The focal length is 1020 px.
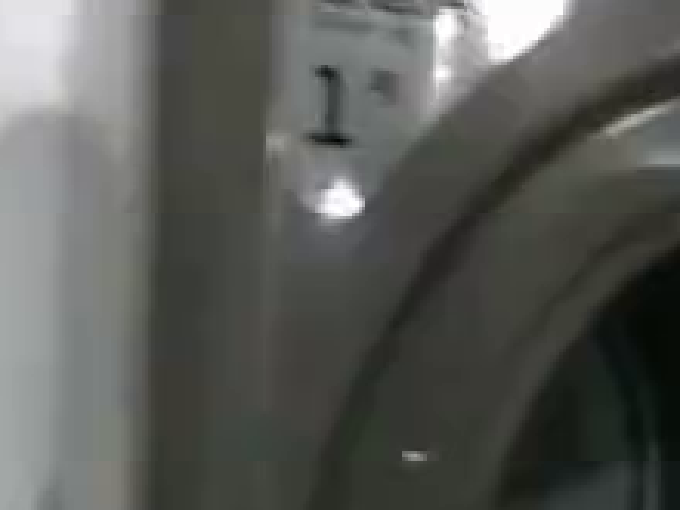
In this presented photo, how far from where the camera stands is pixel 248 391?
1.377ft

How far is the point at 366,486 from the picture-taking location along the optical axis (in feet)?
1.40

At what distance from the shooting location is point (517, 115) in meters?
0.45

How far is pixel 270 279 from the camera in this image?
421 millimetres

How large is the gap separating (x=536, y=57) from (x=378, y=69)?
7.2 cm

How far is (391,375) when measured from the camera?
16.98 inches

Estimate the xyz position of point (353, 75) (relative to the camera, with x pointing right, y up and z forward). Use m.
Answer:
(0.008, 0.073, 0.434)

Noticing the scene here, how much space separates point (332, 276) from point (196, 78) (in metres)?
0.10

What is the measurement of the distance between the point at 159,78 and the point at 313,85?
2.58 inches

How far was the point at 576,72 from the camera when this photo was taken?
0.46m

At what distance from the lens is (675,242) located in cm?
48.5

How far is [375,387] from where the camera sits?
1.407 ft

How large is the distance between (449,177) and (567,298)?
0.263ft

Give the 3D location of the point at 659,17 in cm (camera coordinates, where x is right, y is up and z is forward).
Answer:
(15.1, 11.3, 47.1)

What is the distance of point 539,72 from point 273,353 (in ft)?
0.56

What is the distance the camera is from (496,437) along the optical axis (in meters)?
0.44

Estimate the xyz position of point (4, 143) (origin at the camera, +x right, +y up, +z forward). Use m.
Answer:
(-0.336, 0.111, 1.148)

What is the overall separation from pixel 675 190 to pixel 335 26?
18.2cm
